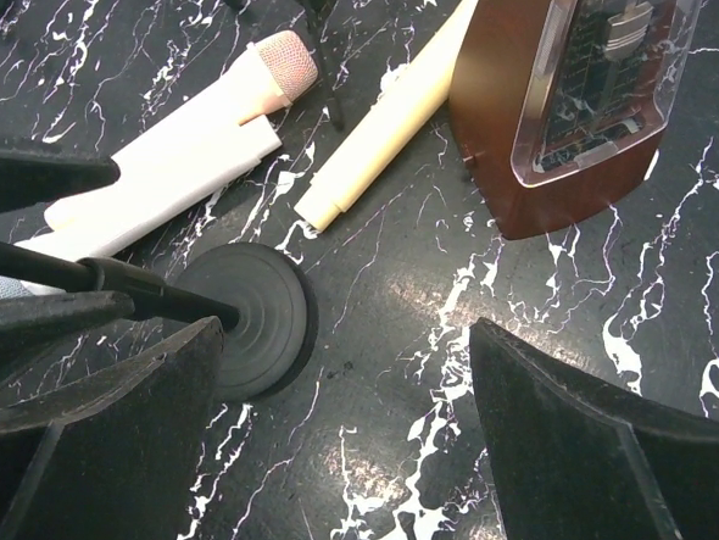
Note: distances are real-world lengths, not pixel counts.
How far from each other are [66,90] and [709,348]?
1.710 feet

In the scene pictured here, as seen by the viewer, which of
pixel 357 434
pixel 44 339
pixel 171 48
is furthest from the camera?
pixel 171 48

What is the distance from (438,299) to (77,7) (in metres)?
0.430

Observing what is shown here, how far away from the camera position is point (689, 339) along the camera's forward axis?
0.898 ft

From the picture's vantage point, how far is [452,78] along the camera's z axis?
0.290 meters

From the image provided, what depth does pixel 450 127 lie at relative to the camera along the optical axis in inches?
13.02

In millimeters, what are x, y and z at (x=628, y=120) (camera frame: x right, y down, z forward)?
(129, -72, 230)

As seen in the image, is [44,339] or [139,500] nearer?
[139,500]

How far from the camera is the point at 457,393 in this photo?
0.292m

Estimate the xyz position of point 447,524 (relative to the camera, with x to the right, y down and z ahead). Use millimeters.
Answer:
(51, 147, 277)

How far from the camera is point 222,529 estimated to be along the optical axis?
302mm

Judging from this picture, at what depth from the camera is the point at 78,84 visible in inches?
16.23

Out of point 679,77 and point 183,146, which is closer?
point 679,77

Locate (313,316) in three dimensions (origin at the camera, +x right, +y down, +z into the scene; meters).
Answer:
(-0.030, 0.031, 0.317)

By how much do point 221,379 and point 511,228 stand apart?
8.19 inches

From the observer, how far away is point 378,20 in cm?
36.4

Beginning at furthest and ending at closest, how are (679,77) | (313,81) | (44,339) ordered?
1. (313,81)
2. (679,77)
3. (44,339)

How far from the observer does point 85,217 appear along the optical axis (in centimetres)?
34.1

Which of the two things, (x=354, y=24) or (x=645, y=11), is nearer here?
(x=645, y=11)

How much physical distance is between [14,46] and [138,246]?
0.263 metres

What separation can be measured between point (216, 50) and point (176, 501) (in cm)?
37.3

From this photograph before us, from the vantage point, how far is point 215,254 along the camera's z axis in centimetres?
33.7

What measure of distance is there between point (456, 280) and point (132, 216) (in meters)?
0.230
